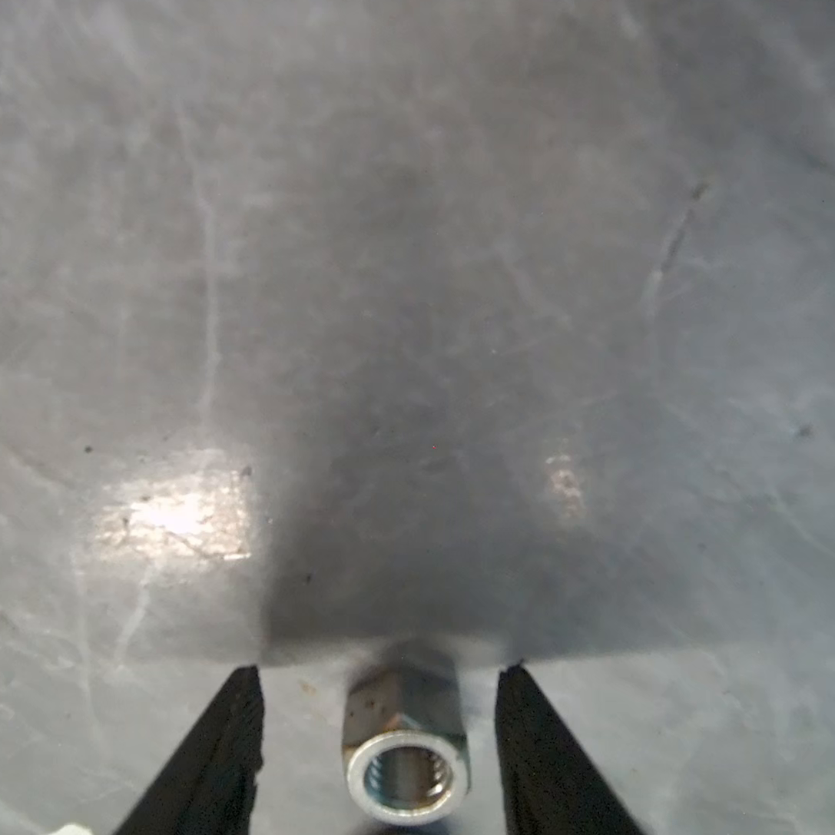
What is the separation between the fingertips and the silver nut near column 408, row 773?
0.019 m.
